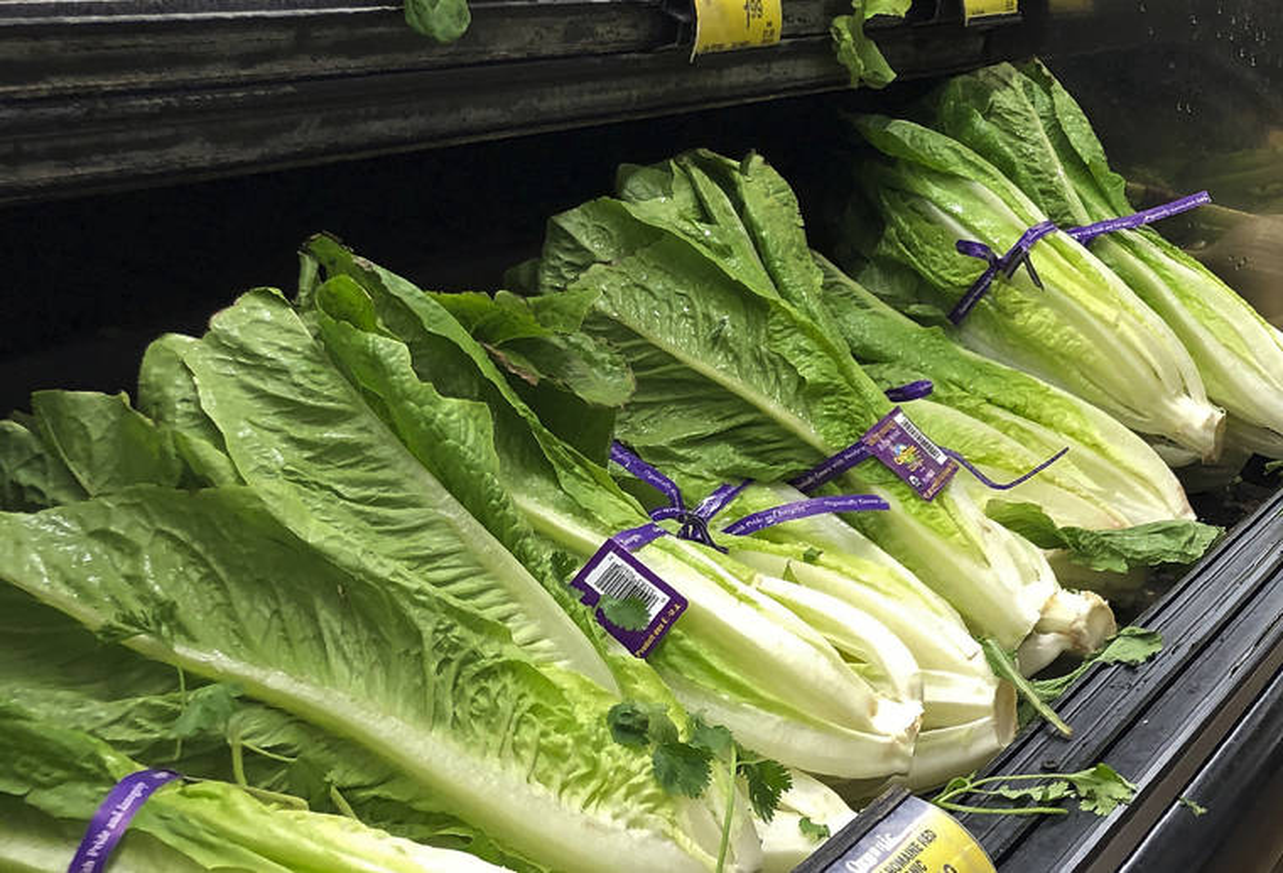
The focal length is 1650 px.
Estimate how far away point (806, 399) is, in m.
0.701
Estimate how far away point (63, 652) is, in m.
0.505
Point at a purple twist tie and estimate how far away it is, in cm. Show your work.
Position in the image: (804, 512)
Edge pixels: (723, 529), (882, 498)
Span in pixels = √((882 - 723)² + (529 - 498)²) = 162 px
True span ≈ 6.6 cm
Depth = focal length × true span / span in pixels = 1650 × 6.6 / 162 = 67.2 cm
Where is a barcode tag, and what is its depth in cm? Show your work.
Position in the image: (628, 586)
Edge pixels: (591, 558), (667, 632)
Span in pixels = √((667 - 591)² + (632 - 558)²) = 106 px
True span ≈ 3.7 cm
Depth = focal length × true span / span in pixels = 1650 × 3.7 / 106 = 57.6 cm
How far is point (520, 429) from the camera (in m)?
0.593
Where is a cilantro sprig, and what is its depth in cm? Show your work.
Position in the image: (1039, 792)
Edge pixels: (932, 797), (1135, 789)
Span in pixels = √((1135 - 932)² + (797 - 789)²) = 203 px
True span ≈ 7.1 cm
Depth = focal length × true span / span in pixels = 1650 × 7.1 / 203 = 57.7 cm
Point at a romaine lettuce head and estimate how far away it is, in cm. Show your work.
Position in the image: (1018, 309)
Edge pixels: (860, 130), (1218, 448)
Span in pixels = √((1218 - 860)² + (448 - 130)²) = 479 px
True span ≈ 24.6 cm
Depth = focal length × true span / span in pixels = 1650 × 24.6 / 479 = 84.7 cm
